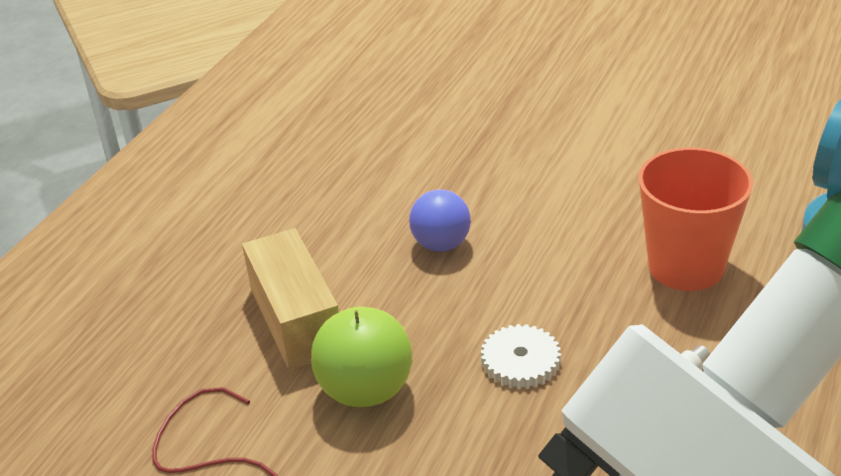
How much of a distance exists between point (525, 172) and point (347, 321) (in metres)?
0.30

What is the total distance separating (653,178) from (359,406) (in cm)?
28.7

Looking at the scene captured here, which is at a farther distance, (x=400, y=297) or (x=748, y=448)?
(x=400, y=297)

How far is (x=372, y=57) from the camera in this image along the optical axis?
1.21 meters

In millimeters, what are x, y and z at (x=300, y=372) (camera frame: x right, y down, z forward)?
(-87, 98, 857)

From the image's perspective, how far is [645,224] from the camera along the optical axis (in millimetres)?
890

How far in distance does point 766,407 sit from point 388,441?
0.31 metres

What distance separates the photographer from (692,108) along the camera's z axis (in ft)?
3.60

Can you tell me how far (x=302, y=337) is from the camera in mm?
845

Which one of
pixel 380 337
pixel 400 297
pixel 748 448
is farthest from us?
pixel 400 297

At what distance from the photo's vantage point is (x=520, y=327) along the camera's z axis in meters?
0.87

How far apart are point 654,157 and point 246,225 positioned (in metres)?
0.34

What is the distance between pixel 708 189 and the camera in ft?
2.99

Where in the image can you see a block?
[289,293]

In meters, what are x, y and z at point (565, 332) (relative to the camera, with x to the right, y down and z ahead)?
(0.108, 0.070, 0.873)

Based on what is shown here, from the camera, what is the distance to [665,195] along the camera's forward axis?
916mm

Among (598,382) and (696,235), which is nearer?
(598,382)

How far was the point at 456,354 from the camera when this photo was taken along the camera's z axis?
861 mm

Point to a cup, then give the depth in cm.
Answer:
(685, 234), 85.7 cm
